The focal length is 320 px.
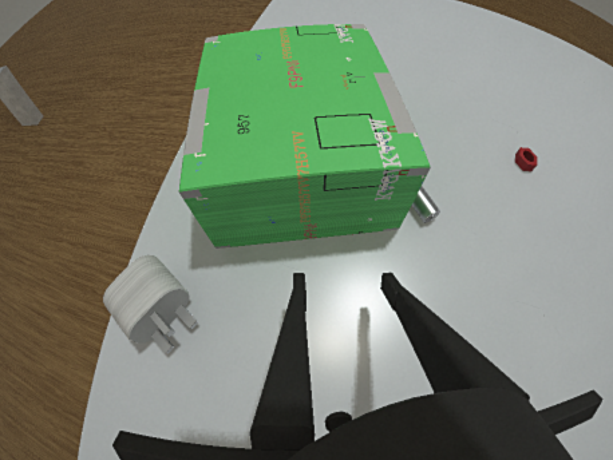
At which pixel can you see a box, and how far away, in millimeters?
[297, 138], 157 millimeters

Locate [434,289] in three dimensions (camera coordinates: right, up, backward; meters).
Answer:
(0.083, -0.038, -0.193)

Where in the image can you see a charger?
(147,301)

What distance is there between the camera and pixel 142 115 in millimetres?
1310

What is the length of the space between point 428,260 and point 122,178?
4.195 ft

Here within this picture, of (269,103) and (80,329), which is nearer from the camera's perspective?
(269,103)

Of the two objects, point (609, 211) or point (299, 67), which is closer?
point (299, 67)

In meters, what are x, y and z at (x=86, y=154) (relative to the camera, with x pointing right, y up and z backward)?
(-1.023, 0.359, -1.224)

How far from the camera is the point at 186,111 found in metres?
1.301

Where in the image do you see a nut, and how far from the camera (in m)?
[523,162], 0.230 m

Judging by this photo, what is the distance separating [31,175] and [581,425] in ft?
6.432

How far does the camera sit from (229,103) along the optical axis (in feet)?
0.559

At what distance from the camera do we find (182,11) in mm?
1825

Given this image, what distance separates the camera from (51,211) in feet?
3.579

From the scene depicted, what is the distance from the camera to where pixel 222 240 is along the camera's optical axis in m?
0.197

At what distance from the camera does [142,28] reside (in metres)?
1.754

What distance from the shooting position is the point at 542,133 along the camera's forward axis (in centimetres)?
25.9

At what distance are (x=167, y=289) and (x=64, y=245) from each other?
1.228 metres

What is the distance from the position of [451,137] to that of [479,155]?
0.029 m

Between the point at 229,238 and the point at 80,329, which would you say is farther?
the point at 80,329
